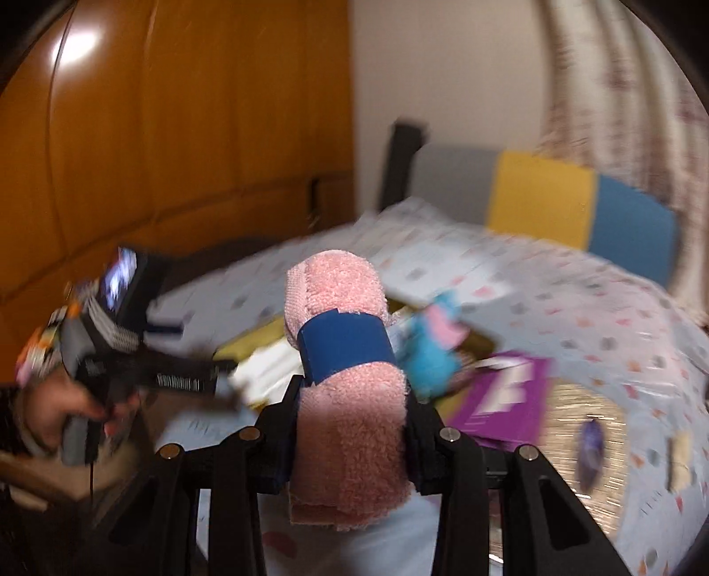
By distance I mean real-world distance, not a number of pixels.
Operator: Calculate the distance from point 380,537 to point 228,371.
Robot: 8.6 in.
Operator: please estimate depth for point 342,266
Robot: 5.0 in.
Operator: dist point 179,370 to point 548,187?
Robot: 41.6 in.
Operator: At what distance from the camera does point 504,145 appear?
Robot: 34.9 in.
